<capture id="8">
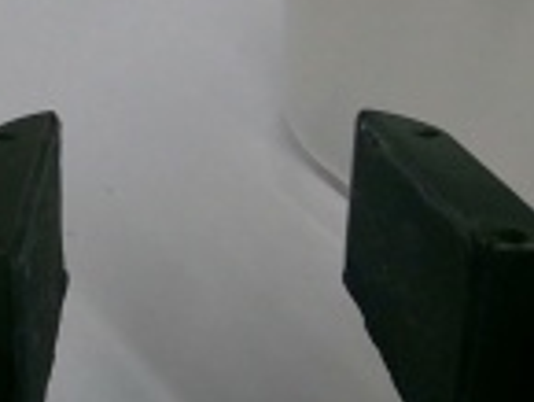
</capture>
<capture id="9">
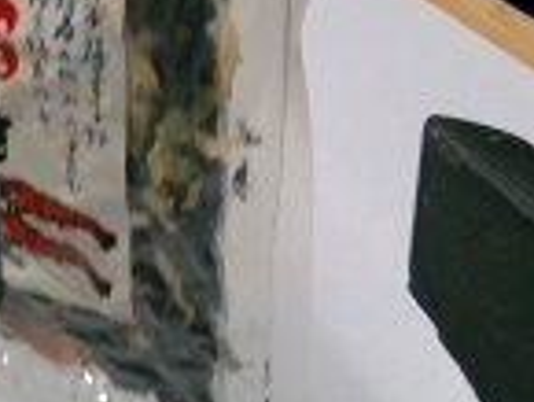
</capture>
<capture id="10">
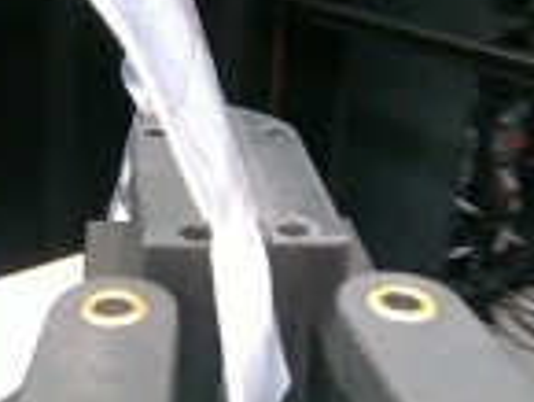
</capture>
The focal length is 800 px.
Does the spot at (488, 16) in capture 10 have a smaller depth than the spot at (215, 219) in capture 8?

nope

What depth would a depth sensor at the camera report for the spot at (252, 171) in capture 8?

179 mm

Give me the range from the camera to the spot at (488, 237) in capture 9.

91 mm

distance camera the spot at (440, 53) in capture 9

522 mm

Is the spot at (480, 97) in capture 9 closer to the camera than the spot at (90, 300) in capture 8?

nope

